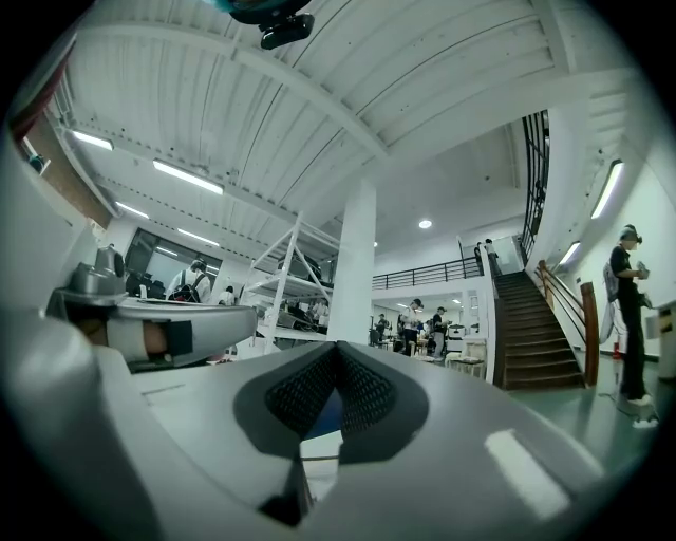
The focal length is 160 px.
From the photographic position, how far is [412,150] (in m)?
1.30

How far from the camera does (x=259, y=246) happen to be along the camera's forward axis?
14.792 feet

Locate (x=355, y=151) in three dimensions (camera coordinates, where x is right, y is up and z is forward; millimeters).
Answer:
(205, 1329, 1652)

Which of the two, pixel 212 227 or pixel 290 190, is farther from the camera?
pixel 212 227

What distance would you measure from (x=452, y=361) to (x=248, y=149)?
15.040 feet

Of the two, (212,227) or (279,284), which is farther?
(212,227)

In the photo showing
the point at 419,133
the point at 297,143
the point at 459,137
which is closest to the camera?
the point at 459,137

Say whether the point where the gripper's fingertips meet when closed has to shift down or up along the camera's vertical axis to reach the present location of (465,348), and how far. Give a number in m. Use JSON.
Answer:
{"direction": "down", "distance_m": 1.391}

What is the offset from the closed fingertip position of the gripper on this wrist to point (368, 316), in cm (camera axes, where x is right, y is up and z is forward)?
(26.0, -38.8, 119.0)

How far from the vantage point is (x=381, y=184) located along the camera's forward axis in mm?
1747

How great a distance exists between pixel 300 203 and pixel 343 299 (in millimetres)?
2054

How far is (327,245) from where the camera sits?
1643 mm

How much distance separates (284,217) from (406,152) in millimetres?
2243

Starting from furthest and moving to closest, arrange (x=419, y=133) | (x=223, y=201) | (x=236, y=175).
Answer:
(x=223, y=201) > (x=236, y=175) > (x=419, y=133)

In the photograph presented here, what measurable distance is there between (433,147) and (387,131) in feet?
1.69

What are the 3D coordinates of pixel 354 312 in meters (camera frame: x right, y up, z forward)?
(0.131, -0.386, 1.248)

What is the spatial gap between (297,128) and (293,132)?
7.8 centimetres

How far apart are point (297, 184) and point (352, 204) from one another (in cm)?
110.9

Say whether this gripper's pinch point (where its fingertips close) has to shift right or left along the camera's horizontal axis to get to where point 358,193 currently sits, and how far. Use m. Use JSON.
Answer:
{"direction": "right", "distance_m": 0.234}

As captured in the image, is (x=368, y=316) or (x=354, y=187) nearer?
(x=368, y=316)

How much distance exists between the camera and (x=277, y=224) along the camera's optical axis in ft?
11.18

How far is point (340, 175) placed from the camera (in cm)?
202.0

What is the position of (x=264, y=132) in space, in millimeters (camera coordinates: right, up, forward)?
(-867, 1555, 1469)

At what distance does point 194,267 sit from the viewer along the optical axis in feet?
5.71

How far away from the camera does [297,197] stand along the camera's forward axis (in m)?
2.51

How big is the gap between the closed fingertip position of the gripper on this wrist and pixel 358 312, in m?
1.22

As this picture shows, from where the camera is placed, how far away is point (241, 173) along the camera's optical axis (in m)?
2.08
